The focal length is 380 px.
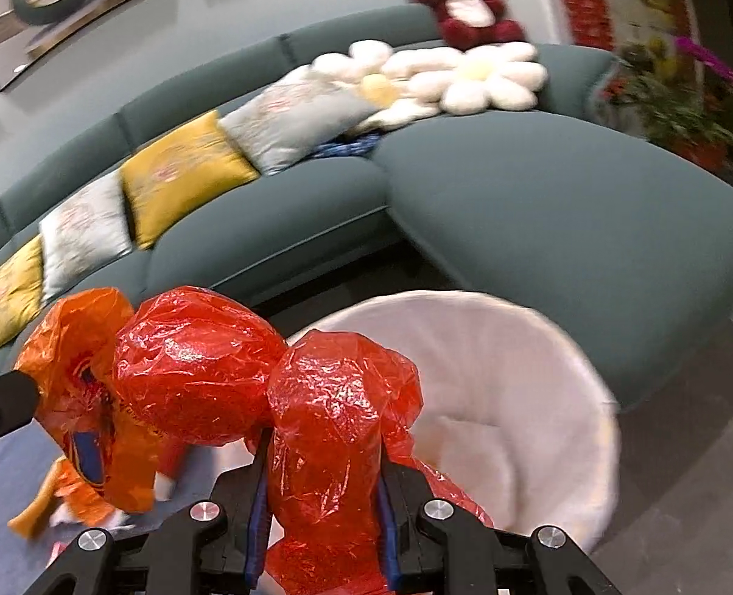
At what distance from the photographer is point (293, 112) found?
108.3 centimetres

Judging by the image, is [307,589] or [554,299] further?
[554,299]

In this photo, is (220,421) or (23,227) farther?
(23,227)

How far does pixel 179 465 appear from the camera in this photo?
1.016 feet

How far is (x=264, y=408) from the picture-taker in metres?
0.093

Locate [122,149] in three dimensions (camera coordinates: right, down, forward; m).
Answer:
(-0.953, -0.638, 1.209)

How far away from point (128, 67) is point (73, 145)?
0.406 meters

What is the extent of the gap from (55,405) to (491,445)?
1.127 feet

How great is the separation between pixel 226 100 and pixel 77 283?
0.885 m

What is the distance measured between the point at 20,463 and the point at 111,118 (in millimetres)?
1367

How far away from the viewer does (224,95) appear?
1258mm

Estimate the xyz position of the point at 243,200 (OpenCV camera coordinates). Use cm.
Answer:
(-33.7, -27.9, 99.6)

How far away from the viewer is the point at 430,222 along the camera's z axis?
2.458 feet

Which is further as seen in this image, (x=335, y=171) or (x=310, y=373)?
(x=335, y=171)

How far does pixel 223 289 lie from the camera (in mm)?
912

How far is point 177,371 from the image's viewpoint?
0.090 metres

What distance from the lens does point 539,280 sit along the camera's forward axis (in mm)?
498

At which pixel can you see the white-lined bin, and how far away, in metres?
[531, 424], 0.273 metres
